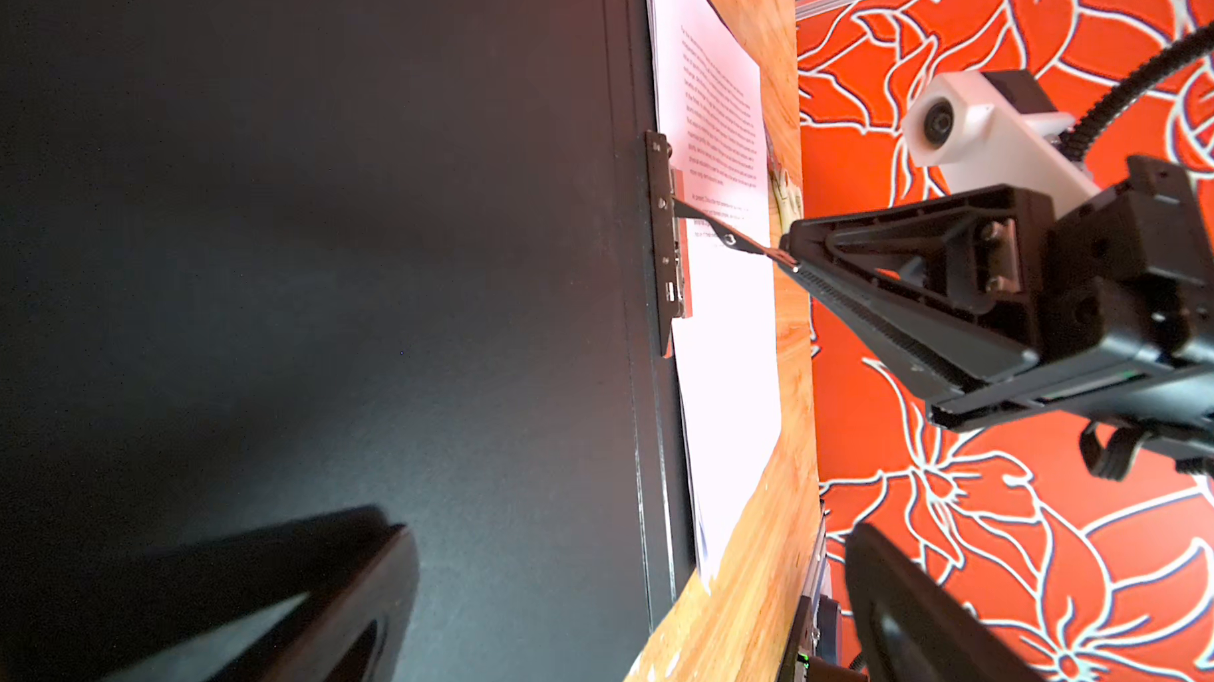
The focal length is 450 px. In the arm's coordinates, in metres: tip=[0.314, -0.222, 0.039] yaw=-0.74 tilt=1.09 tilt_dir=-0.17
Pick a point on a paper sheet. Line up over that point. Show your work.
Paper sheet: pixel (704, 69)
Where the gripper would land: (485, 509)
Error right in the picture ≈ 0.177 m
Error up in the picture ≈ 0.184 m
Picture right, in the arm's axes = (cos(yaw), sin(yaw)) = (cos(-0.74), sin(-0.74)) = (0.738, -0.674)
Picture up, in the arm's axes = (-sin(yaw), cos(yaw)) = (0.674, 0.738)
Move = error right · picture right + error up · picture up = 0.177 · (0.738, -0.674) + 0.184 · (0.674, 0.738) = (0.255, 0.016) m
Target = tip + move = (0.314, -0.222) + (0.255, 0.016) = (0.569, -0.206) m
Distance to move = √(0.255² + 0.016²) = 0.256 m
Lined up already (within 0.02 m)? 0.256 ≥ 0.02, so no
